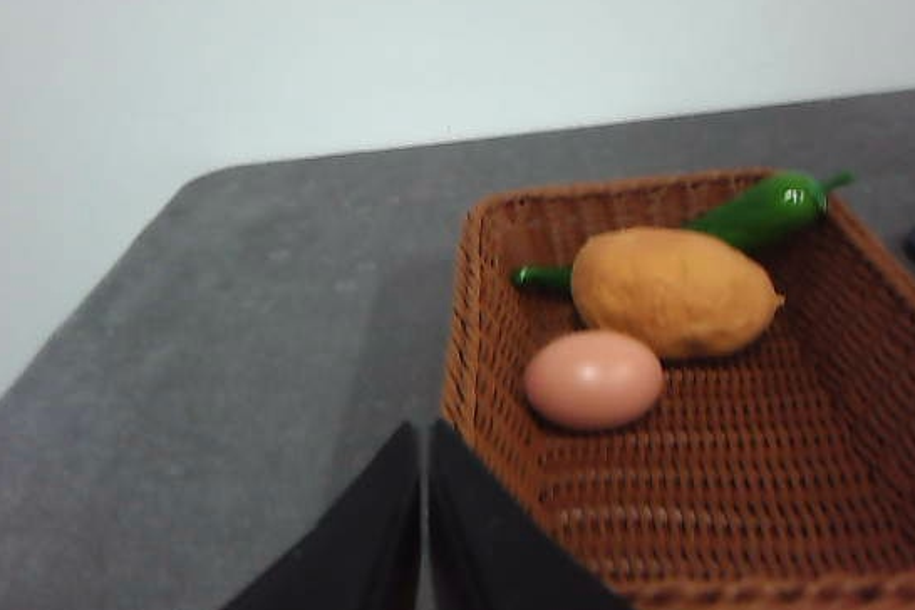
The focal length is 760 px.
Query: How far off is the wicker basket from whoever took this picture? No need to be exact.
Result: 11 in
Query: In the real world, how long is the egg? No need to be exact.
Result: 2 in
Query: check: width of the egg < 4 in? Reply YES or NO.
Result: YES
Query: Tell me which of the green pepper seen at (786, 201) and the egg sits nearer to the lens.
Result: The egg
